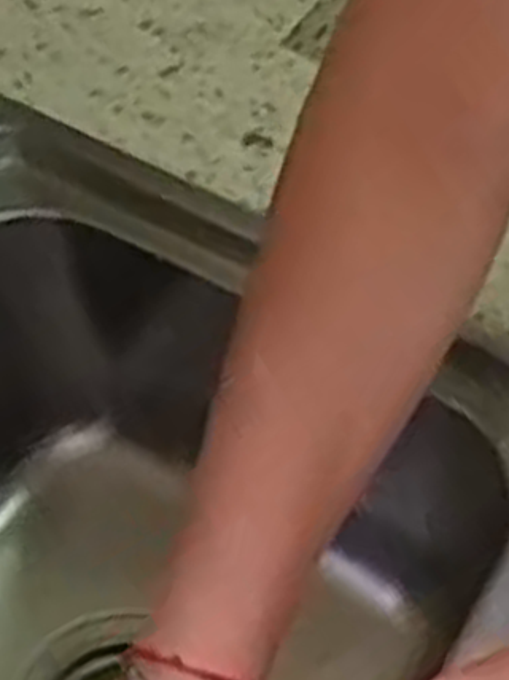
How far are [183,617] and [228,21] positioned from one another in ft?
1.208

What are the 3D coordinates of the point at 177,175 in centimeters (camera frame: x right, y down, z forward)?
(-3.7, -7.9, 61.0)

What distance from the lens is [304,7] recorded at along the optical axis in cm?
68.1

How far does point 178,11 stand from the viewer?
0.676m

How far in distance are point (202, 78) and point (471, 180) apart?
294mm

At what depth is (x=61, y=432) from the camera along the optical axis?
734 mm

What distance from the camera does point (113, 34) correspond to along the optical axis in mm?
668

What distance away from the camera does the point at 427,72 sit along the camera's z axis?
1.143 feet

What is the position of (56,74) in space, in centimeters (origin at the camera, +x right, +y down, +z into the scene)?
(-10.1, -13.6, 64.9)

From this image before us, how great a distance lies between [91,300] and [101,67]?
0.142 meters

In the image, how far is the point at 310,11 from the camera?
679mm

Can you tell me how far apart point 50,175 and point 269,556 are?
273 mm

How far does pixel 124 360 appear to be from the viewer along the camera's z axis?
2.435 ft

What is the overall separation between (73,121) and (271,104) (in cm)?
9.8

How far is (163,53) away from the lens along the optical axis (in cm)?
65.9

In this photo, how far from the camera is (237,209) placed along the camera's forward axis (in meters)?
0.590

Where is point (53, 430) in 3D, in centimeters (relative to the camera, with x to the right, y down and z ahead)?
(-11.5, 5.2, 73.5)
